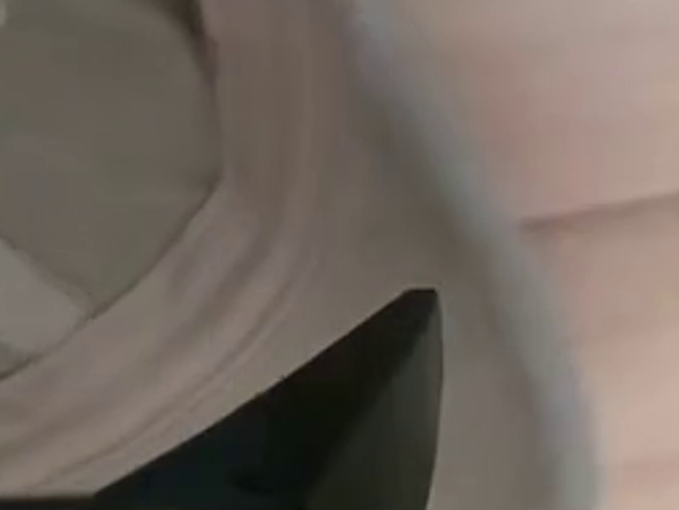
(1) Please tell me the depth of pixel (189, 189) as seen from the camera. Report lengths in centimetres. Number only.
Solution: 18.3
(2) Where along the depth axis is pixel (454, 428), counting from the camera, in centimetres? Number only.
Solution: 18.1
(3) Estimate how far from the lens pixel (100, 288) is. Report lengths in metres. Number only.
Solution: 0.188
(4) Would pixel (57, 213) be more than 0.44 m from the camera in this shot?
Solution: no
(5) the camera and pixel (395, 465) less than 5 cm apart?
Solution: no
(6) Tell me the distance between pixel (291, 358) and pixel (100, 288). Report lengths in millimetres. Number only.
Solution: 41
